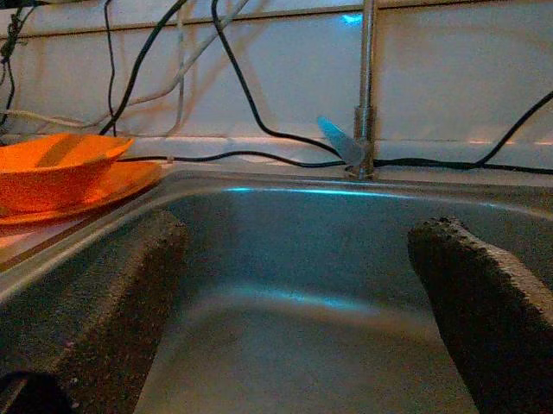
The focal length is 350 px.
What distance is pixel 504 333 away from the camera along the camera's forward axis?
6.7 centimetres

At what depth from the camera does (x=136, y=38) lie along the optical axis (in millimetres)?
490

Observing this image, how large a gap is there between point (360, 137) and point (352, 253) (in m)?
0.142

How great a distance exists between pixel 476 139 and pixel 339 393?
0.343 metres

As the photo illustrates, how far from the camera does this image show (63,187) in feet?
1.167

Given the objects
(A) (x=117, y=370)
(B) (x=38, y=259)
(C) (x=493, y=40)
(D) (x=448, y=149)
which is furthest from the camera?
(D) (x=448, y=149)

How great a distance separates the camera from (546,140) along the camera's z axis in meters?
0.411

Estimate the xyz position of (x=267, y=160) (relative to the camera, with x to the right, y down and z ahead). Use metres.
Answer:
(-0.013, -0.062, 0.507)

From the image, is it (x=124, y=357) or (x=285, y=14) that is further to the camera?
(x=285, y=14)

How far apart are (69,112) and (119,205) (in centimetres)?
30.2

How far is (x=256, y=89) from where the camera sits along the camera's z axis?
0.473m

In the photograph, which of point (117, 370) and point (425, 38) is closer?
point (117, 370)

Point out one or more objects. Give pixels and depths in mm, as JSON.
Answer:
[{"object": "faucet", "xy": [368, 87], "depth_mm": 399}]

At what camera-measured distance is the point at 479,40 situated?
1.270 feet

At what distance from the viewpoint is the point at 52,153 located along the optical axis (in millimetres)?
459

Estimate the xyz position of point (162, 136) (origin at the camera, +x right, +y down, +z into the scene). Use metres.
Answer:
(-0.182, -0.107, 0.556)

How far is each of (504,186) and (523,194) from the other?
0.070 ft

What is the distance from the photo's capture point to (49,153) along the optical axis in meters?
0.458
